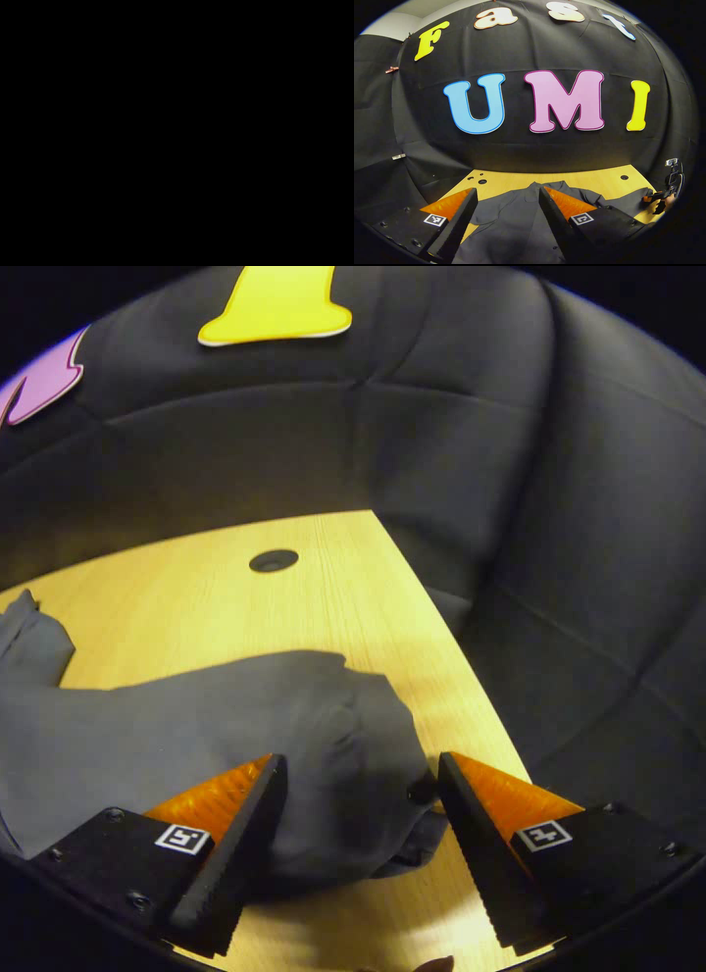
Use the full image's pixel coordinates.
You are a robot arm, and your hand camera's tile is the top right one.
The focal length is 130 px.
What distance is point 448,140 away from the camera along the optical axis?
2.138 ft

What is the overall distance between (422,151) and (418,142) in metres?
0.09

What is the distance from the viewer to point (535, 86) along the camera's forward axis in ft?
1.70

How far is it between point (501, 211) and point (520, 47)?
807mm

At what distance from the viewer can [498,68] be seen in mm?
500

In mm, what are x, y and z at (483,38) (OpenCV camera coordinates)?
(-197, -527, 443)

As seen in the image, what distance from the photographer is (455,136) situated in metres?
0.64

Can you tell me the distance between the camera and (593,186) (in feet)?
1.79

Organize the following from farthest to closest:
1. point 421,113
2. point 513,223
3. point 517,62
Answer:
point 421,113 > point 517,62 > point 513,223

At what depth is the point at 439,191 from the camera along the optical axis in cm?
67.1

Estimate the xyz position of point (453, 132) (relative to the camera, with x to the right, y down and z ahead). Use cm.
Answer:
(-42.5, 0.5, 62.8)

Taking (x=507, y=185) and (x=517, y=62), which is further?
(x=507, y=185)

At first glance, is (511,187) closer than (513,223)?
No

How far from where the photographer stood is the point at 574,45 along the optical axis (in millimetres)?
434

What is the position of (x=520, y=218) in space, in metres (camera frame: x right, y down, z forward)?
(-0.016, 0.380, 0.388)

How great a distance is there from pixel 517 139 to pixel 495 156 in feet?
0.61

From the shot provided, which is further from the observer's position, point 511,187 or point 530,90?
point 511,187

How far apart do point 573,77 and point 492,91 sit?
36.9cm

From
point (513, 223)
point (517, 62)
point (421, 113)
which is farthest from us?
point (421, 113)

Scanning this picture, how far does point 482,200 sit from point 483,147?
323 mm

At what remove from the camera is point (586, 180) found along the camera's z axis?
61.0 centimetres

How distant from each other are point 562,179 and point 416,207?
1023 mm

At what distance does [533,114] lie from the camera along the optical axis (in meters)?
0.57
